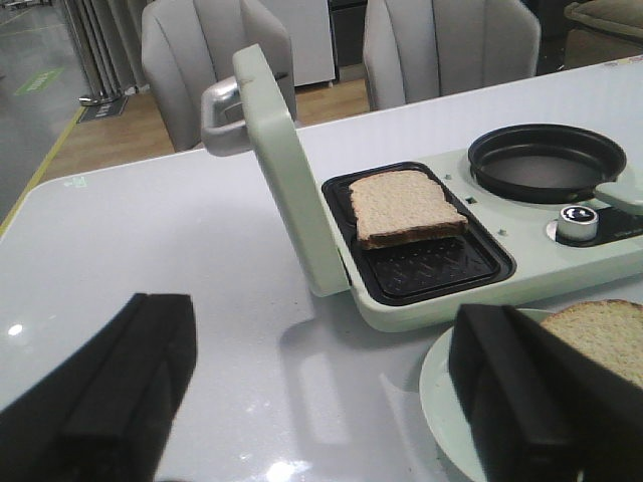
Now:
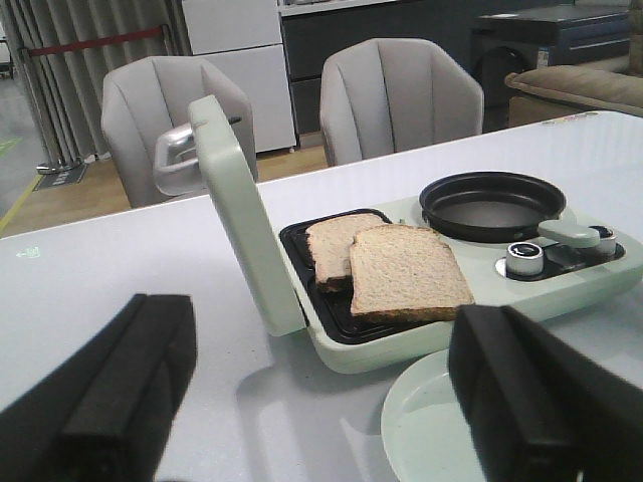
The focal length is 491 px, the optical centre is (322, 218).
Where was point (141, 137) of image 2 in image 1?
[181, 73]
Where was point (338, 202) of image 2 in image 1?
[380, 151]
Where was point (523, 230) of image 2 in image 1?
[578, 191]
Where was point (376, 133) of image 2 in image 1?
[421, 71]
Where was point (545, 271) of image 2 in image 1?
[598, 237]
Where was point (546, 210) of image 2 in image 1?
[603, 169]
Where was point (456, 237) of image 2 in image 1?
[505, 196]
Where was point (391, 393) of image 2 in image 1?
[430, 354]
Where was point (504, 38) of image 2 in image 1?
out of view
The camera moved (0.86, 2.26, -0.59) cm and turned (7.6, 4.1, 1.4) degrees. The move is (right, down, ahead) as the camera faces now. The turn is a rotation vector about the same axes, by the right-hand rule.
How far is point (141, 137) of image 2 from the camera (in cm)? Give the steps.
In image 1: (181, 73)
Lens distortion: small
Without the rotation = (181, 73) rotated by (-7.6, -4.1, -1.4) degrees = (144, 143)
Shift in y = 143 - 137 = 6 px, too small to triangulate
Depth by eye ≈ 161.6 cm
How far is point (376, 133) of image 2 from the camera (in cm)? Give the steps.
In image 1: (421, 71)
Lens distortion: small
Without the rotation = (421, 71) rotated by (-7.6, -4.1, -1.4) degrees = (380, 139)
Shift in y = 139 - 133 = 6 px, too small to triangulate
Depth by eye ≈ 146.6 cm
